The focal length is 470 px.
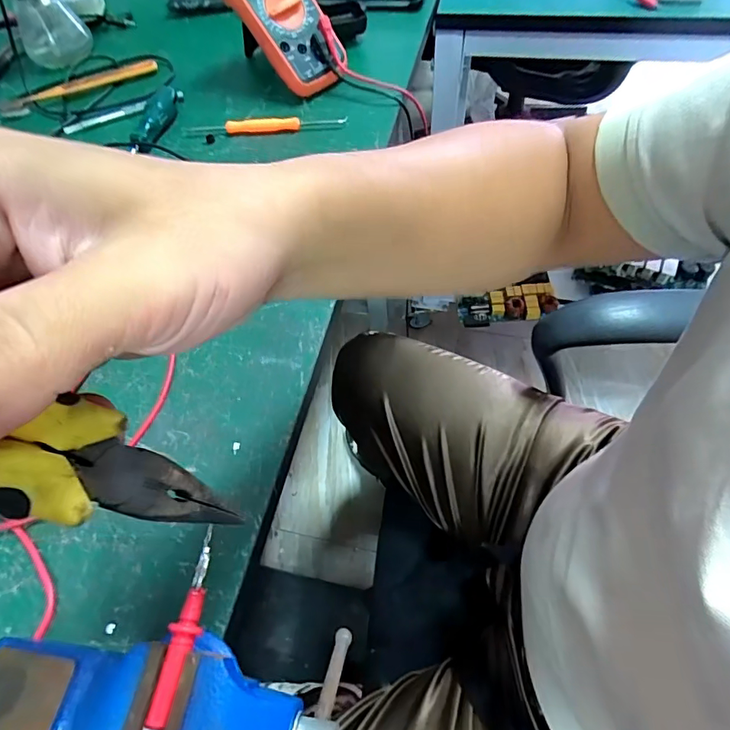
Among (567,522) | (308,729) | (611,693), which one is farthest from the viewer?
(567,522)

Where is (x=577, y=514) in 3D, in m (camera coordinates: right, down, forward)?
(0.153, 0.107, 0.338)

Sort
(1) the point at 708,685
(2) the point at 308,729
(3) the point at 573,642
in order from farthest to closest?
(3) the point at 573,642 > (1) the point at 708,685 > (2) the point at 308,729

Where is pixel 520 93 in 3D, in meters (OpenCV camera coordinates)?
(0.404, -0.703, 1.219)

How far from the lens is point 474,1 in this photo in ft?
2.807

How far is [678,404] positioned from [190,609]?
0.265 metres

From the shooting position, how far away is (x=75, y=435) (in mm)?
116

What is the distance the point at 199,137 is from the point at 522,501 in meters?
0.515

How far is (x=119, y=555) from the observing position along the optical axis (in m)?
0.289

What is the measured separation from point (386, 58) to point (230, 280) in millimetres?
622

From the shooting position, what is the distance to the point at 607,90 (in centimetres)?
110.4

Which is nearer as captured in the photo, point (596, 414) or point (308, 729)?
point (308, 729)

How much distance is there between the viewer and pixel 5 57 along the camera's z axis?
0.606m

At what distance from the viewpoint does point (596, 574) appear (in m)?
0.296

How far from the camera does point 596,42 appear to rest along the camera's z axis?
62.0 centimetres

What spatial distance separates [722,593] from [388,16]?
0.685m

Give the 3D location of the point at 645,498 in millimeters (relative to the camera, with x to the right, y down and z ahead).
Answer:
(162, 77, 272)

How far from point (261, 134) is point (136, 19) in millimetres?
344

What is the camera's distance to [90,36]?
61.2 centimetres

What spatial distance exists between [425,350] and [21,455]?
51.3cm

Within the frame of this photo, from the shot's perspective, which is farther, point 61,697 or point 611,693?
point 611,693

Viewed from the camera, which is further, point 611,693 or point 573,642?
point 573,642

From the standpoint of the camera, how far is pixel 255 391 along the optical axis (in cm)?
34.4
